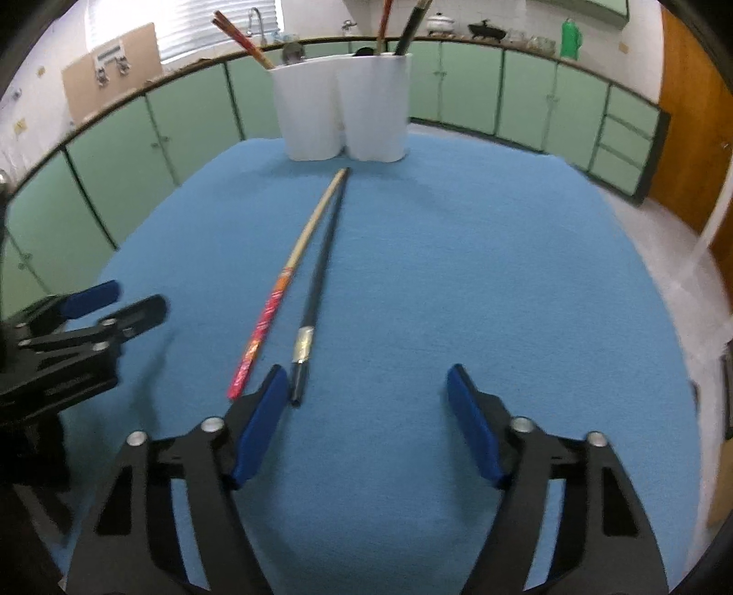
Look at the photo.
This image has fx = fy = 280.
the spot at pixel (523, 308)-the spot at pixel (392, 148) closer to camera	The spot at pixel (523, 308).
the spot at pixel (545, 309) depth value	5.8 inches.
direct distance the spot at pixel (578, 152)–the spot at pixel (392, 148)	74.0 inches.
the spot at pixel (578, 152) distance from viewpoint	50.1 inches.
